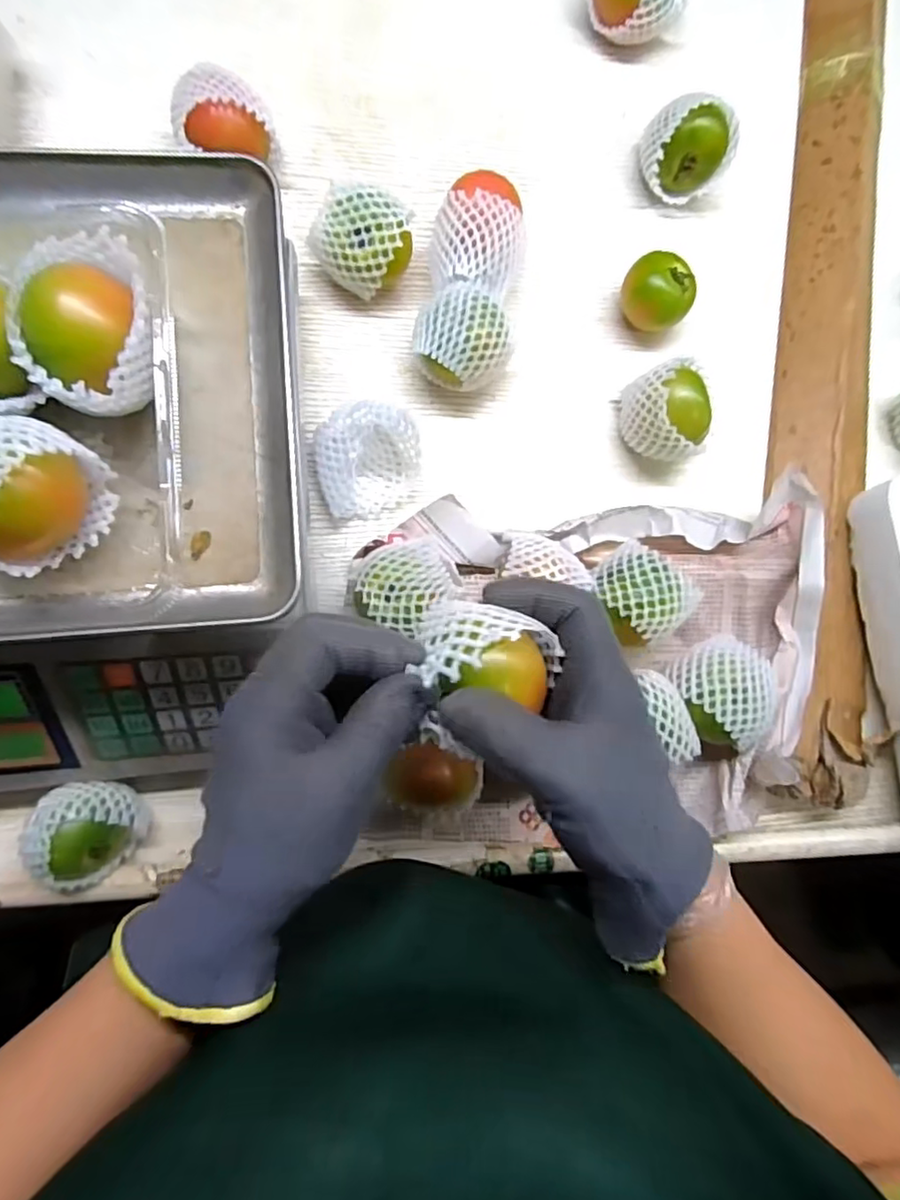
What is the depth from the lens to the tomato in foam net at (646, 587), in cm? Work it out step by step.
Opposite edges: (615, 549), (674, 632)
True span across the view ≈ 6.5 cm
Span in the image = sqrt((674 - 615)^2 + (632 - 549)^2) = 102 px
Focal length ≈ 600 px
Depth = focal length * true span / span in the image = 600 * 6.5 / 102 = 38.2 cm
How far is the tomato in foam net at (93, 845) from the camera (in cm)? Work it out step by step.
Opposite edges: (19, 836), (147, 836)
True span across the view ≈ 7.4 cm
Span in the image = 147 - 19 = 128 px
Depth = focal length * true span / span in the image = 600 * 7.4 / 128 = 34.7 cm
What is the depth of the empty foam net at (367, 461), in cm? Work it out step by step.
Opposite edges: (367, 400), (367, 520)
True span across the view ≈ 8.0 cm
Span in the image = 520 - 400 = 120 px
Depth = focal length * true span / span in the image = 600 * 8.0 / 120 = 40.0 cm
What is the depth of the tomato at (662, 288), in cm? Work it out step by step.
Opposite edges: (657, 250), (657, 335)
True span across the view ≈ 6.2 cm
Span in the image = 335 - 250 = 85 px
Depth = focal length * true span / span in the image = 600 * 6.2 / 85 = 43.8 cm
